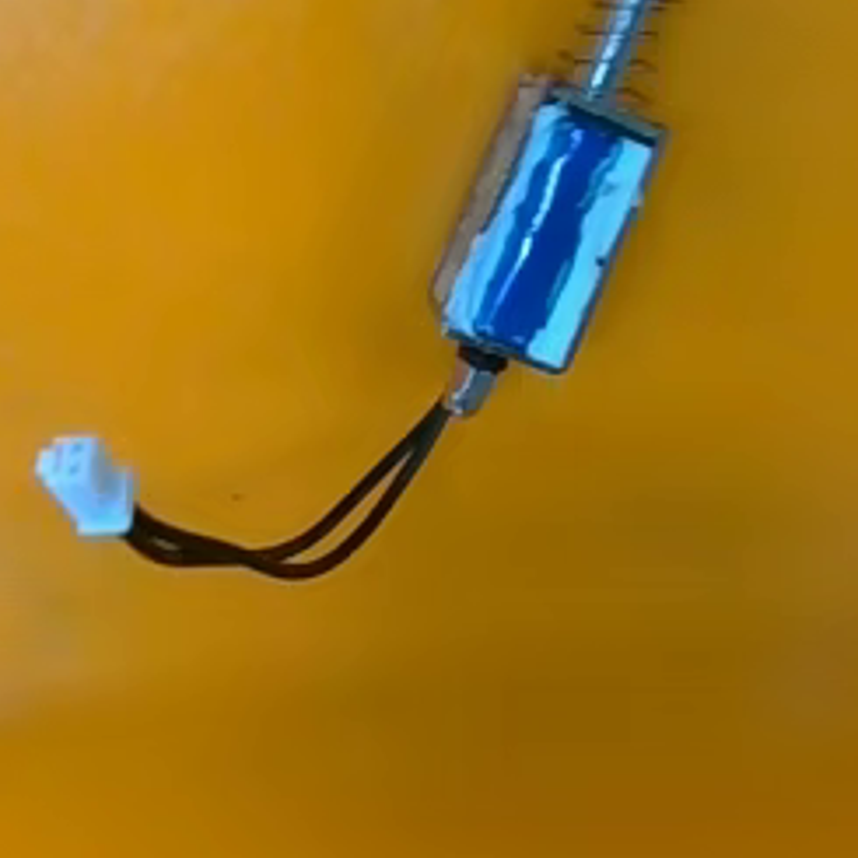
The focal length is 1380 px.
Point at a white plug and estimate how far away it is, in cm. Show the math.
Pixel: (78, 478)
Opposite edges: (58, 440), (129, 532)
Size in pixels = √((129 − 58)² + (532 − 440)²) = 116 px
Physical size ≈ 1.4 cm
Depth = focal length × physical size / size in pixels = 1380 × 1.4 / 116 = 16.7 cm
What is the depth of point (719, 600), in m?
0.183
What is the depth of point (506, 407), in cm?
17.1
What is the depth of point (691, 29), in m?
0.160
